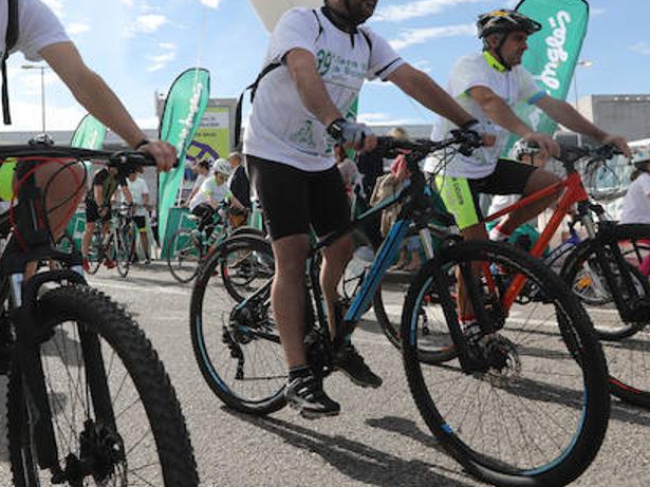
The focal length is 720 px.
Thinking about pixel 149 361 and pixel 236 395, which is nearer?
pixel 149 361

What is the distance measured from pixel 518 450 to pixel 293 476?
33.2 inches

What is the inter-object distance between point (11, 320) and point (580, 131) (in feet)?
11.8

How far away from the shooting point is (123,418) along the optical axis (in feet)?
5.52

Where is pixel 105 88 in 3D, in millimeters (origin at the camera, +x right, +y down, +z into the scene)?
(-794, -563, 2529)

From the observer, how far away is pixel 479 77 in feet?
15.1

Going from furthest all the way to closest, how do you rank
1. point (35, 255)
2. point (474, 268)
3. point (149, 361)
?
1. point (474, 268)
2. point (35, 255)
3. point (149, 361)

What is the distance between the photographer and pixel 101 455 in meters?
1.77

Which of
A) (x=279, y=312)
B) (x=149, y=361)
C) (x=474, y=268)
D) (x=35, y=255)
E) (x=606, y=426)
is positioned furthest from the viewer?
(x=279, y=312)

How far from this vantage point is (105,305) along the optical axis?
5.50 feet

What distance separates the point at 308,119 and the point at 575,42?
26.5 feet

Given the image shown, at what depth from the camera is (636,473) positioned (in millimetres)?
2743

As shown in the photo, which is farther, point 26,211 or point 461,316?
point 461,316

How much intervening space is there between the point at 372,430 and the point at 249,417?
26.3 inches

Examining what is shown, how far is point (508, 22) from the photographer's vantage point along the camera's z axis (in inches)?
183

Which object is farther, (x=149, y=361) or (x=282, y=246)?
(x=282, y=246)

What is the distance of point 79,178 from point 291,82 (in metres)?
1.60

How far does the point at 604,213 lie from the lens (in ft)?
12.5

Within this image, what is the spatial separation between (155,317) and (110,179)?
487 cm

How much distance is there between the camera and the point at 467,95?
15.1 feet

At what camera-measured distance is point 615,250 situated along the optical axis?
3.69 m

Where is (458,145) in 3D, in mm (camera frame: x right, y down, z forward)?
(608, -457, 3294)

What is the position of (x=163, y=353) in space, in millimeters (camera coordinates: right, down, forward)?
(-1140, 758, 5113)
